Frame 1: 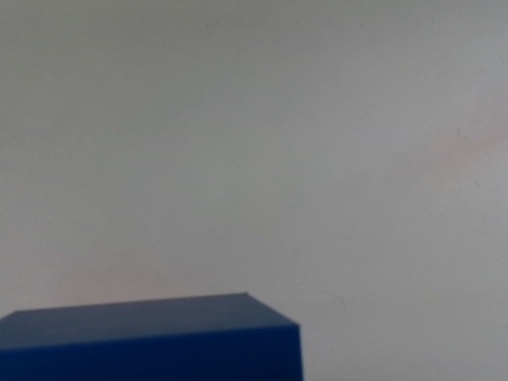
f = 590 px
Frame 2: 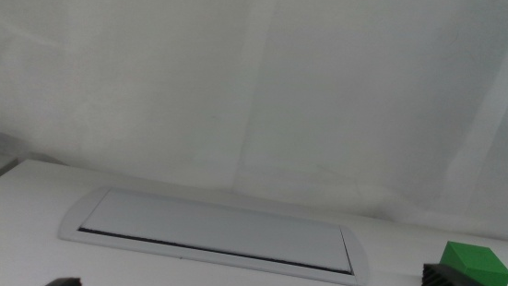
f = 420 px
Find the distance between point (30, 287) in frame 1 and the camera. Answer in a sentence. Point (30, 287) in frame 1 is at a depth of 226 mm.
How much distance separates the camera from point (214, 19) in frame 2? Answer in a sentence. In camera coordinates, point (214, 19) in frame 2 has a depth of 491 mm.
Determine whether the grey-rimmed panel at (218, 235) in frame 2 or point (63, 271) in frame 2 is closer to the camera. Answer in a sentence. Measured from the camera, the closer of the grey-rimmed panel at (218, 235) in frame 2 and point (63, 271) in frame 2 is point (63, 271) in frame 2.
